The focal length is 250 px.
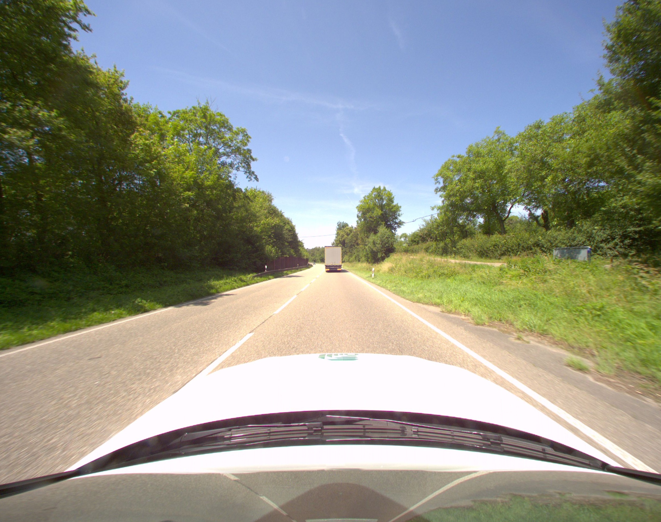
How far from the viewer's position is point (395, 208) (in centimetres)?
4652

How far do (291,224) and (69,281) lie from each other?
55.0 m

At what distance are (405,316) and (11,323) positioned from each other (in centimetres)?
907

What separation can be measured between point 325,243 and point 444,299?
28538 millimetres

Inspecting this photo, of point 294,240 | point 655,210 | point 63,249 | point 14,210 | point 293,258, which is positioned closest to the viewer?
point 655,210

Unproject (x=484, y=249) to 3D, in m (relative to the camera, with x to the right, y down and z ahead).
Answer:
(14.60, -0.99, 24.17)

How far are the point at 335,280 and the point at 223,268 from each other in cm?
1111

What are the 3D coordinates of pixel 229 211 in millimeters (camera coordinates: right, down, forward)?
(-10547, -4712, 24674)

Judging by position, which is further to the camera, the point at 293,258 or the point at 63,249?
the point at 293,258

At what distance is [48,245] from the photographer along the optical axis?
10930 mm

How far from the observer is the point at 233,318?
6.81 meters

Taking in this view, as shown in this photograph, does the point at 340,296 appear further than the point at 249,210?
No

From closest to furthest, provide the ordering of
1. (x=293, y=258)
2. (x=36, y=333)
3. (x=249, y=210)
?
(x=36, y=333)
(x=249, y=210)
(x=293, y=258)

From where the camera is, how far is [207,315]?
7.39 meters

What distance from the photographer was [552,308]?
5895 mm

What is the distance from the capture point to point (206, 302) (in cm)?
1002

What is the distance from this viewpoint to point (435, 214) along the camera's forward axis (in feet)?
129

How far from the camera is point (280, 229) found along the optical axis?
164 feet

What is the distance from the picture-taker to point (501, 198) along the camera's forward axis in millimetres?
25521

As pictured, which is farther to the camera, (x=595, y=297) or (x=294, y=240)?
(x=294, y=240)

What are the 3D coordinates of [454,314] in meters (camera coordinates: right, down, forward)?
(3.43, 1.55, 7.13)

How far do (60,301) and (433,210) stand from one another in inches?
1350

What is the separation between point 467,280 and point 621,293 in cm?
483
